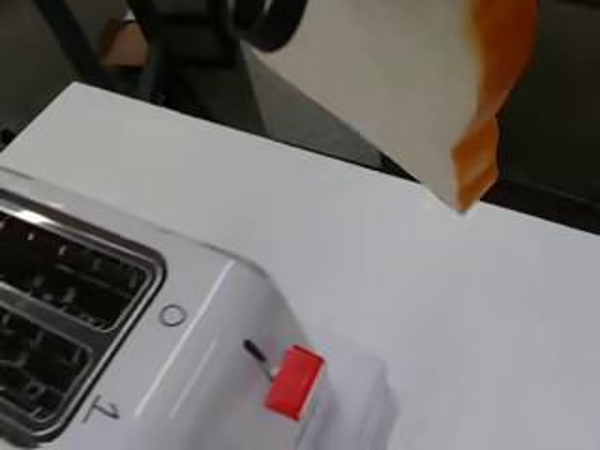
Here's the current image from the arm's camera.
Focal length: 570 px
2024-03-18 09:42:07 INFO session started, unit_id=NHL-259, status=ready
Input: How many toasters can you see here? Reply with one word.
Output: One
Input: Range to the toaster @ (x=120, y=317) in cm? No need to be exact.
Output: 28 cm or so.
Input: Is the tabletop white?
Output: Yes, it's white.
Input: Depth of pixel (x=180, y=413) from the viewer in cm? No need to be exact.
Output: Estimated at 25 cm.
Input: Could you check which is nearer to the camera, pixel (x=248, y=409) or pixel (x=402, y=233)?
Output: Pretty sure it's pixel (x=248, y=409).
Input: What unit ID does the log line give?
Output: NHL-259
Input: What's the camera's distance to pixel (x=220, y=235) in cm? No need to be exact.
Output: I'd estimate 59 cm.
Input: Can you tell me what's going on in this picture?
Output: A slice of bread is held above a white table, near a white toaster with a red piece on its lever side.
